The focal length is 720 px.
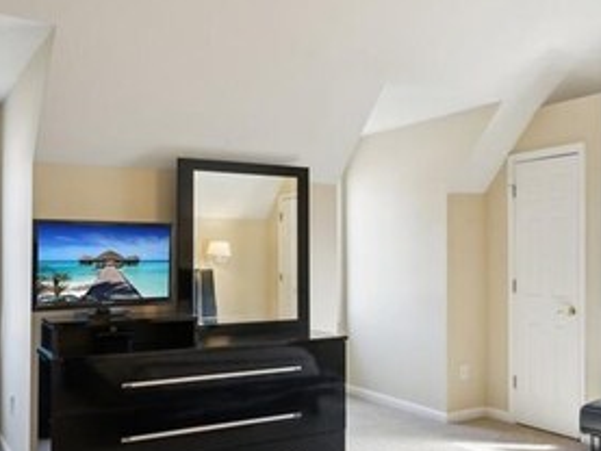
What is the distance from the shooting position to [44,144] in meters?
4.03

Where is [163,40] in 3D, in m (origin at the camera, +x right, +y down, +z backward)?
(-0.66, -0.91, -3.77)

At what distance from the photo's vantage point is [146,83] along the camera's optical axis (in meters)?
3.94

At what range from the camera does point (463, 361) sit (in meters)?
5.50

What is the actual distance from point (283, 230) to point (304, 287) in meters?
0.38

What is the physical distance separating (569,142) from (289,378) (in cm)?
258

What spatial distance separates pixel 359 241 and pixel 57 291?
315 centimetres

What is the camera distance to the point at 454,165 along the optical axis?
212 inches

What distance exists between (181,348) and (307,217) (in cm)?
124

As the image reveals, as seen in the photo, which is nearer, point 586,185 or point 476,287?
point 586,185

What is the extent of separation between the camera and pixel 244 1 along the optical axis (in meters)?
3.70

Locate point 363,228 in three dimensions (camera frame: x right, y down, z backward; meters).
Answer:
(0.58, 0.04, -6.49)

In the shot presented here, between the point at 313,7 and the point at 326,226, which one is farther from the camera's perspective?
the point at 326,226

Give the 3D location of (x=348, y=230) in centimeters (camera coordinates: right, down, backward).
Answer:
(46, 6, -672)

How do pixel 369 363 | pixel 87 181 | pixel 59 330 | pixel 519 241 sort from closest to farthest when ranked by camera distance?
pixel 59 330
pixel 87 181
pixel 519 241
pixel 369 363

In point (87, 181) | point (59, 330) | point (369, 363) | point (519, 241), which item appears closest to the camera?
point (59, 330)

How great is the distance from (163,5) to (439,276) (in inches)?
116

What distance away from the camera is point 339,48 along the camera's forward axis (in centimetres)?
413

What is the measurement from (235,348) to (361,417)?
212cm

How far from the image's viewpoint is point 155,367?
3.65 m

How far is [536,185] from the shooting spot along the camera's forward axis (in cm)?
516

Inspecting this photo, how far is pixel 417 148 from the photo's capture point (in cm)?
586

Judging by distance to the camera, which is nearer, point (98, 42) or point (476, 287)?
point (98, 42)
